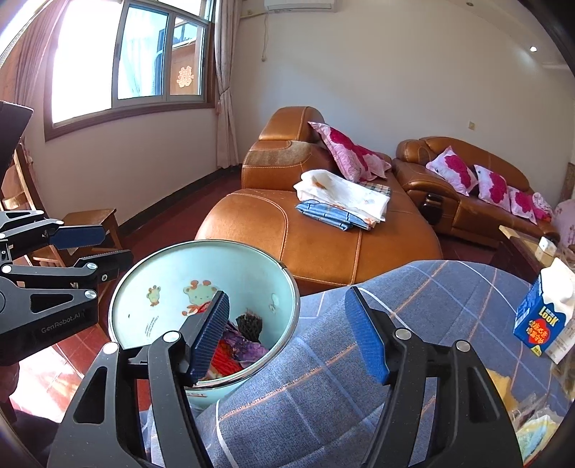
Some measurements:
Q: depth of the bin at 179,267
A: Roughly 0.3 m.
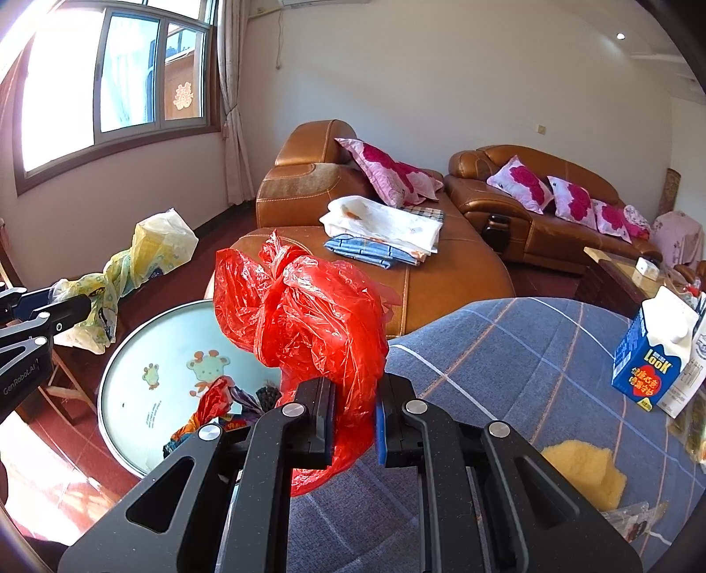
Q: depth of the brown leather sofa at 441,265
A: Roughly 0.8 m.
